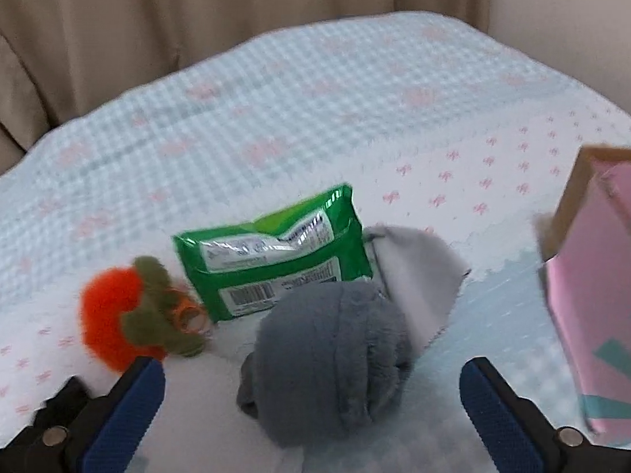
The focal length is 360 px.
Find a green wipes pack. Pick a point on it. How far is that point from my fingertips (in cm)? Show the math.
Where the fingertips would meet: at (312, 357), depth ≈ 12.9 cm
Green wipes pack: at (239, 268), depth ≈ 21.0 cm
Forward = object depth - fingertip depth = 21.0 - 12.9 = 8.1 cm
Right of the fingertips ≈ -4.2 cm
Down from the fingertips ≈ -3.2 cm
Total distance = √(forward² + right² + down²) = √(8.1² + (-4.2)² + (-3.2)²) = 9.7 cm
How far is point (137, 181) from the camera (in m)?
0.367
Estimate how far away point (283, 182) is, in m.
0.327
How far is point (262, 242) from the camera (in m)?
0.206
